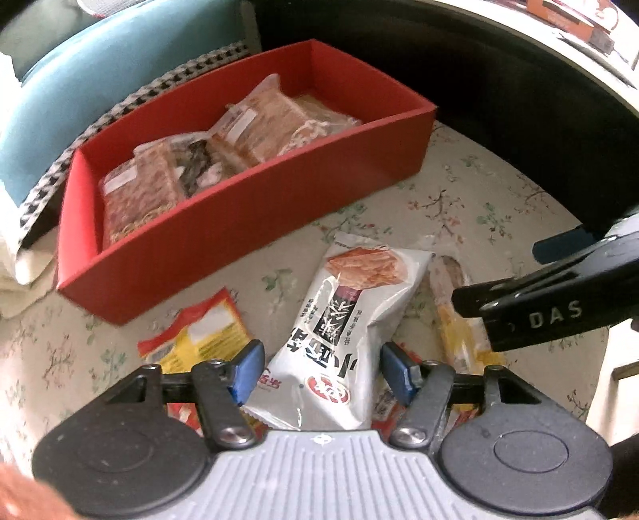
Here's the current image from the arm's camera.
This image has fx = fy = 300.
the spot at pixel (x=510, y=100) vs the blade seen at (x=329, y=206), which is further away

I don't see any blade in this image.

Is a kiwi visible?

No

